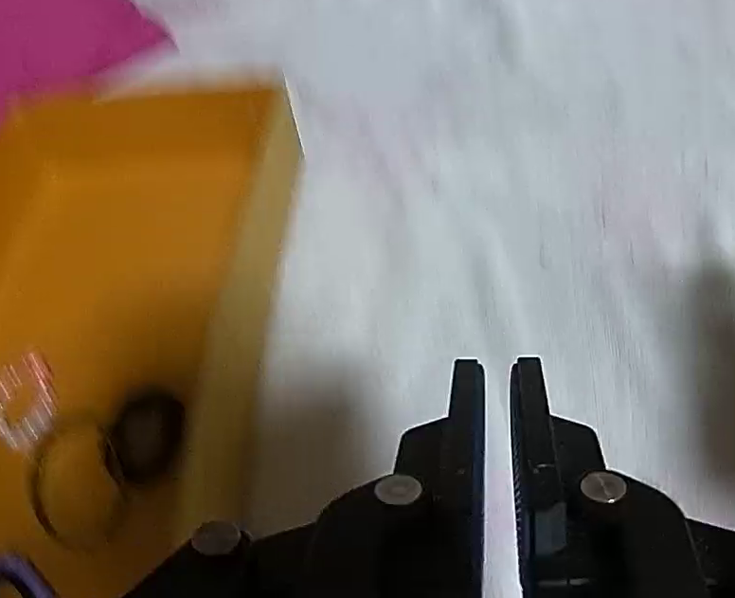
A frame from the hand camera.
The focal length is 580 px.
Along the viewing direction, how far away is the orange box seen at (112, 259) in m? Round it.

0.32

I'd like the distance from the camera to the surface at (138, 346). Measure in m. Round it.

0.28

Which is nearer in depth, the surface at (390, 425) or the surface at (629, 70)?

surface at (390, 425)

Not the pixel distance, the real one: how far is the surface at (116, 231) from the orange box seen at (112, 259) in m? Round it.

0.02

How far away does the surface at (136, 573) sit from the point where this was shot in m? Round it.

0.22

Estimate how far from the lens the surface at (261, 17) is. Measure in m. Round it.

0.53

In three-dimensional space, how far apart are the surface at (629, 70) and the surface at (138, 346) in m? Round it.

0.40

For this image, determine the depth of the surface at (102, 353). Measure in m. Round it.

0.28

